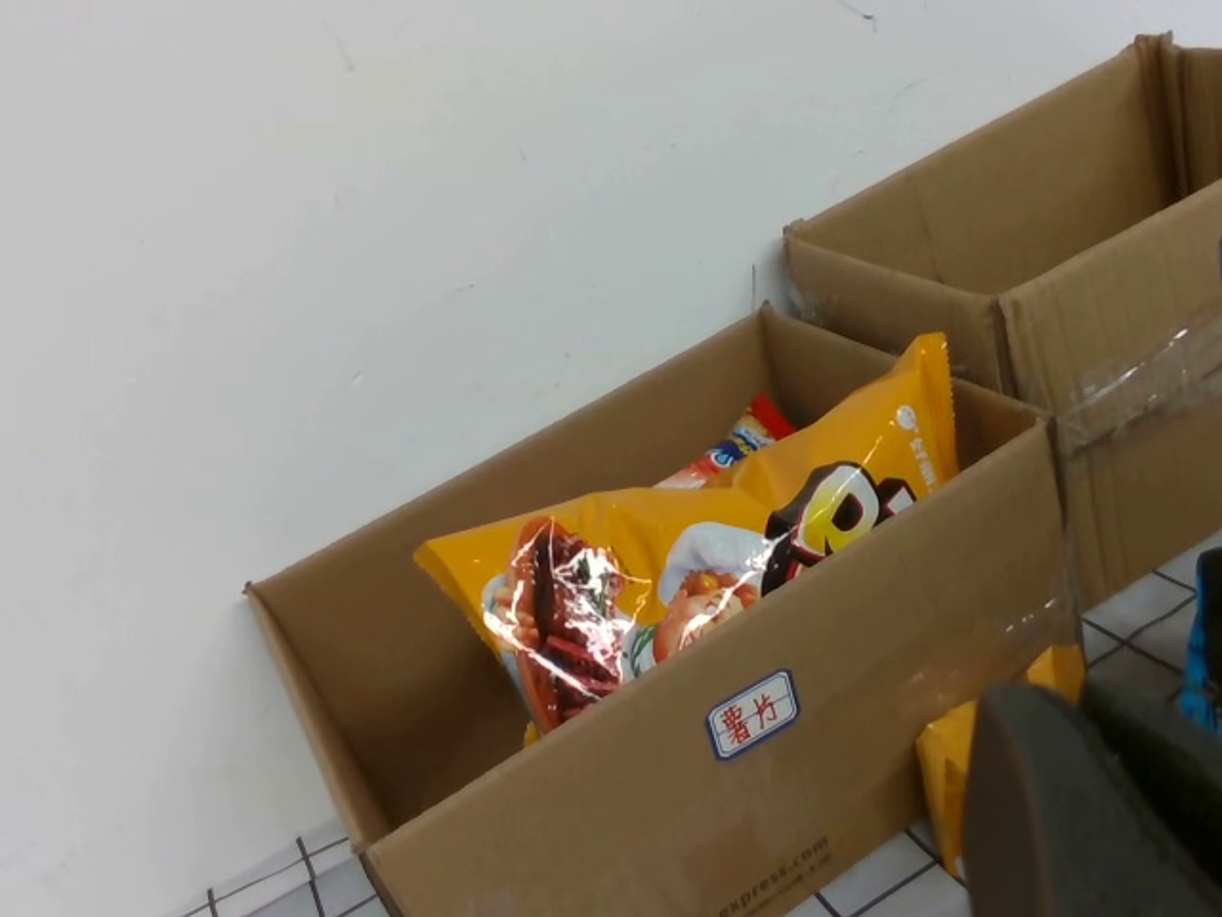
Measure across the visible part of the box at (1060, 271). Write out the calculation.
Real size ≈ 25.5 cm
Edge pixels: (984, 128), (1203, 537)
Size in the image = √((1203 - 984)² + (537 - 128)²) = 464 px
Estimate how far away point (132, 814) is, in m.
0.58
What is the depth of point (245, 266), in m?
0.52
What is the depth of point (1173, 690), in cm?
52.1
